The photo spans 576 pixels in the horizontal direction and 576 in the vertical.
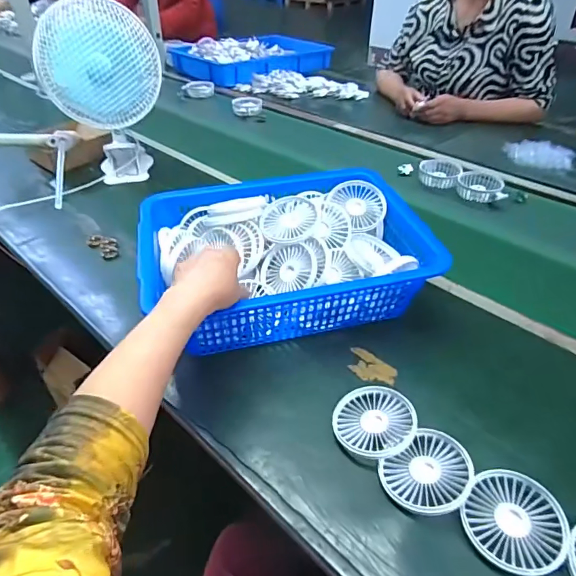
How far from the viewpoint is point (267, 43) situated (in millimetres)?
1768

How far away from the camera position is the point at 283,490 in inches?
17.36

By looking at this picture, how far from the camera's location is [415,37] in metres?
1.271

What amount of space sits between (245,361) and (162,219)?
253 mm

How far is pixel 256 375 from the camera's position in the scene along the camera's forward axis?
545 millimetres

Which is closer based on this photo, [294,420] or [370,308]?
[294,420]

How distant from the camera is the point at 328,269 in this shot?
1.964ft

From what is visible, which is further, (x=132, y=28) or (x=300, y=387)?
(x=132, y=28)

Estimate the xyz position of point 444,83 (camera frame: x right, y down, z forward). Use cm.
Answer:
(44.2, -57.5, 123.4)

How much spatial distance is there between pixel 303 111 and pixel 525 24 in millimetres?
602

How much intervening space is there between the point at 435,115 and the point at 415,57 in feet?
0.862

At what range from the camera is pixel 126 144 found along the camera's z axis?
93.8cm

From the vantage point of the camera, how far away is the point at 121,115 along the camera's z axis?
2.827ft

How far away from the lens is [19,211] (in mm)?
847

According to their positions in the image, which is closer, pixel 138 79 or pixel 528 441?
pixel 528 441

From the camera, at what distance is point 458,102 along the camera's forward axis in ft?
3.735

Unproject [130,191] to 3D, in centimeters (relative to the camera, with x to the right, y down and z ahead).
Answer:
(-34.9, -21.4, 96.8)

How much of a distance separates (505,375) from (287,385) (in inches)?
10.29

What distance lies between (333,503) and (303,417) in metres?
0.099

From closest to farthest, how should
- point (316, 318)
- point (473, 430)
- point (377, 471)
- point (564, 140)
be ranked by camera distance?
point (377, 471)
point (473, 430)
point (316, 318)
point (564, 140)

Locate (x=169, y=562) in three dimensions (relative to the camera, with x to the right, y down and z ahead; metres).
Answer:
(-0.291, 0.674, 1.075)

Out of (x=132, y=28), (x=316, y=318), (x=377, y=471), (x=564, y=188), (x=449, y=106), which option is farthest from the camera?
(x=449, y=106)

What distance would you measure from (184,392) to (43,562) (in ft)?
0.983
